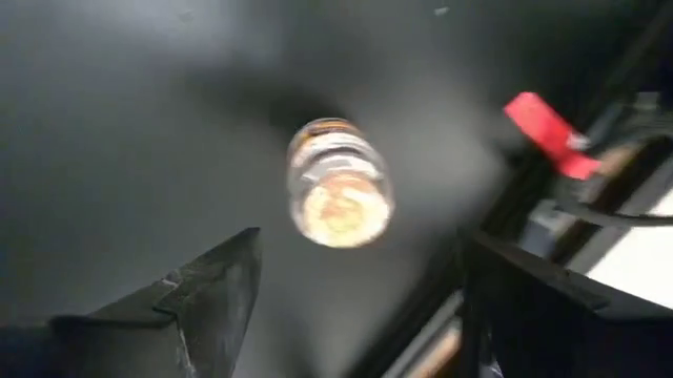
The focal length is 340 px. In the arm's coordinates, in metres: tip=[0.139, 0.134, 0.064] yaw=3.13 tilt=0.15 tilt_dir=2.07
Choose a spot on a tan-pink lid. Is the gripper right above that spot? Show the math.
Tan-pink lid: pixel (339, 184)
Going straight down, the gripper lands at: (361, 217)
Error right in the image ≈ -0.007 m
Error up in the image ≈ 0.013 m
Image right, in the arm's axes = (cos(yaw), sin(yaw)) = (cos(3.13), sin(3.13)) = (-1.000, 0.012)
Image up, in the arm's axes = (-sin(yaw), cos(yaw)) = (-0.012, -1.000)
Move = error right × image right + error up × image up = -0.007 × (-1.000, 0.012) + 0.013 × (-0.012, -1.000) = (0.007, -0.013) m
Goal = tip + move = (0.139, 0.134) + (0.007, -0.013) = (0.146, 0.121) m
Distance to move = √(0.007² + (-0.013)²) = 0.015 m
Lined up (within 0.02 m)? 0.015 < 0.02, so yes
